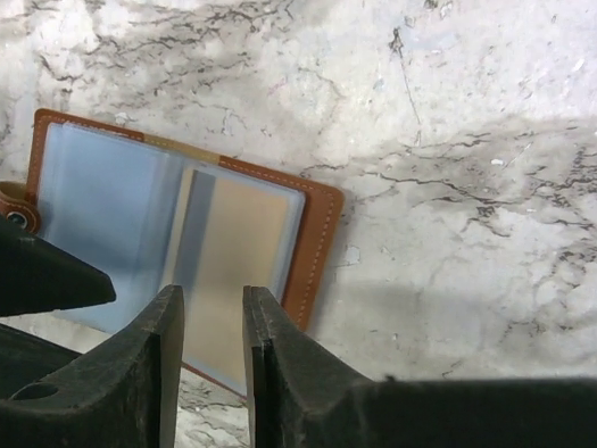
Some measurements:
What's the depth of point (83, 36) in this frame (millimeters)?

The depth is 239 millimeters.

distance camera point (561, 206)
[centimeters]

I'd say 18.3 centimeters.

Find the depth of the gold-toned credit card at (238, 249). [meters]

0.213 meters.

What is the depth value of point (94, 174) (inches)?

Approximately 8.7 inches.

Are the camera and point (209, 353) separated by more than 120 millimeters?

Yes

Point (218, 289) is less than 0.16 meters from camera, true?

No

